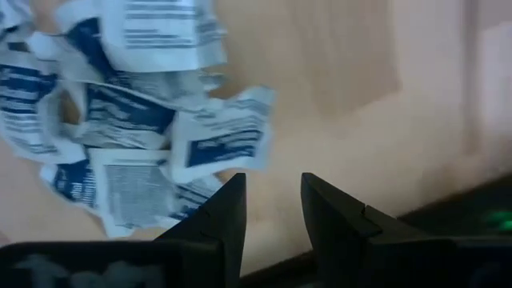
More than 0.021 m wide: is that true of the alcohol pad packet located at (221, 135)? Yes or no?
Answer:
Yes.
